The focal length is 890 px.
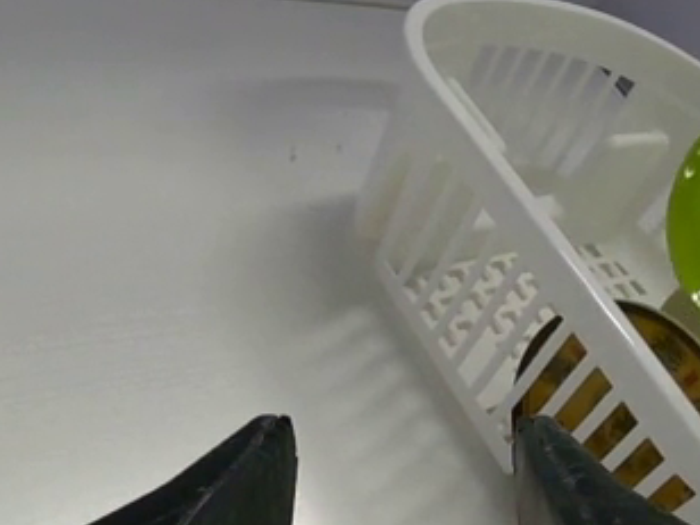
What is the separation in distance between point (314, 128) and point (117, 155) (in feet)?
0.53

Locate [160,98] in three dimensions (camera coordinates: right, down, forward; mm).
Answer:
(-130, -112, 640)

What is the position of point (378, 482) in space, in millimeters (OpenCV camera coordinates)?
(16, 124, 492)

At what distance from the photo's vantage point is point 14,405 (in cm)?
44.2

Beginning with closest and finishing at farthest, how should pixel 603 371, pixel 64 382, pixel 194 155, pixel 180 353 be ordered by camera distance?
pixel 603 371
pixel 64 382
pixel 180 353
pixel 194 155

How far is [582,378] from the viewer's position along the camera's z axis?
436mm

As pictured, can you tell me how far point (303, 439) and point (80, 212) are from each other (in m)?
0.19

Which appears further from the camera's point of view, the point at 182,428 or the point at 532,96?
the point at 532,96

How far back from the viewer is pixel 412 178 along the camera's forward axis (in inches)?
20.73

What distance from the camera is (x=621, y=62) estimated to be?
2.149ft

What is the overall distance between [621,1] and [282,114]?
1.673 ft

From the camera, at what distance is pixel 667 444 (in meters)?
0.39

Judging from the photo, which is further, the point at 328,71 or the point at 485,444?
the point at 328,71

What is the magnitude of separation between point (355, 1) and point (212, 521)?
2.689 ft

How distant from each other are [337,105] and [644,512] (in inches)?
25.41

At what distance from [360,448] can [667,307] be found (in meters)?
0.24

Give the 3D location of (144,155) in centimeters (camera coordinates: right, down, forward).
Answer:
(-13.1, -6.8, 59.6)

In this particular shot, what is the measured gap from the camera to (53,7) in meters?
0.66

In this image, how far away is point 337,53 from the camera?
77.3 centimetres

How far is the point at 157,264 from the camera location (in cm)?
53.7

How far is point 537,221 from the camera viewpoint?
0.44 metres

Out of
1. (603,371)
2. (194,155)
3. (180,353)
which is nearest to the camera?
(603,371)

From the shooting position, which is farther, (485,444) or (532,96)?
(532,96)
